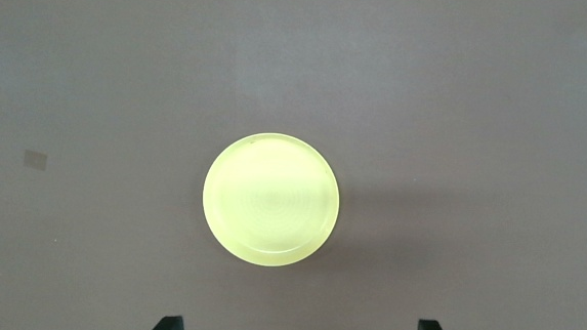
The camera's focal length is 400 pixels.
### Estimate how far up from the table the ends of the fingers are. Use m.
0.396 metres.

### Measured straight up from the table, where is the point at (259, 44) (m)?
0.000 metres.

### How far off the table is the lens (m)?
0.549 metres.

